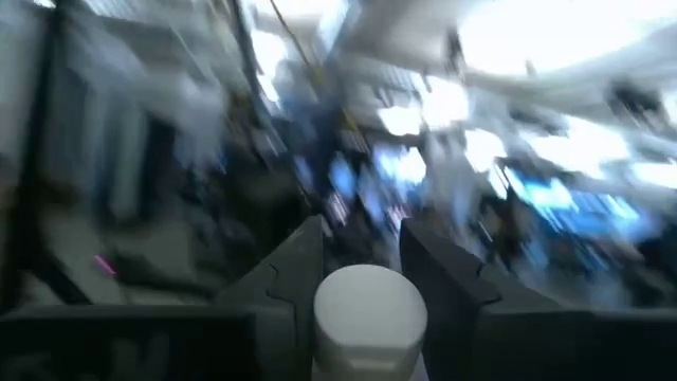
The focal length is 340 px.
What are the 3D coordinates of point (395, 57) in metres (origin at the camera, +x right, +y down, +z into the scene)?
(0.734, -1.664, 4.203)

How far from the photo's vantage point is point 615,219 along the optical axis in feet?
13.369

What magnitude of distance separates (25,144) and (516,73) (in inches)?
175.95

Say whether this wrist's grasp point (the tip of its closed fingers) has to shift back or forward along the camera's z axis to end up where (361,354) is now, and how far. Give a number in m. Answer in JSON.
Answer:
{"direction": "back", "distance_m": 0.038}

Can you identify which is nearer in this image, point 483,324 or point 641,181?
point 483,324

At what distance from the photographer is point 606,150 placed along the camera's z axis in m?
4.157

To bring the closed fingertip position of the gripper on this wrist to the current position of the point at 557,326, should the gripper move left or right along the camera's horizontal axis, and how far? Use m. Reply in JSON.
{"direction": "right", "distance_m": 0.017}

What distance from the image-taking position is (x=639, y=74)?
11.422 ft

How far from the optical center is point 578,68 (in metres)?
3.619

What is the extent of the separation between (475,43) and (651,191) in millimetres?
2707

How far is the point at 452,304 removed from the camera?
6.9 centimetres

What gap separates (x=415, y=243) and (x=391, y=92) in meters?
4.785

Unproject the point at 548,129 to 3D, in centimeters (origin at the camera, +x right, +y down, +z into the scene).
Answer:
(272.2, -81.1, 434.7)

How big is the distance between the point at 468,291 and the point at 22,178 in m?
0.594

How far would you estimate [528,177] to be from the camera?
4378mm

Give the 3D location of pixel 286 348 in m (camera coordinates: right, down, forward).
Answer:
(-0.008, 0.026, 0.056)

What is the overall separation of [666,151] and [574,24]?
210.2cm

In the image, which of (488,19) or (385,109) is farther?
(385,109)

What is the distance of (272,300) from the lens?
0.060m

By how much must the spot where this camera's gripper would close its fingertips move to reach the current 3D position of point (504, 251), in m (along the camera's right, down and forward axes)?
(2.152, 0.727, 4.267)

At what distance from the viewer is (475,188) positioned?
14.730 ft

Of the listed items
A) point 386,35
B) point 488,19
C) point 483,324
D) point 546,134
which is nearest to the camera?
point 483,324

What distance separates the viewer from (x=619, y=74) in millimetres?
3546

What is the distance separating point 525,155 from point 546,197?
0.595 m

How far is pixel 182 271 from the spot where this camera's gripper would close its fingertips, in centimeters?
92.0

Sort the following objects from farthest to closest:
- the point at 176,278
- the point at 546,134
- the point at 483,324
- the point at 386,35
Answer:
1. the point at 546,134
2. the point at 386,35
3. the point at 176,278
4. the point at 483,324
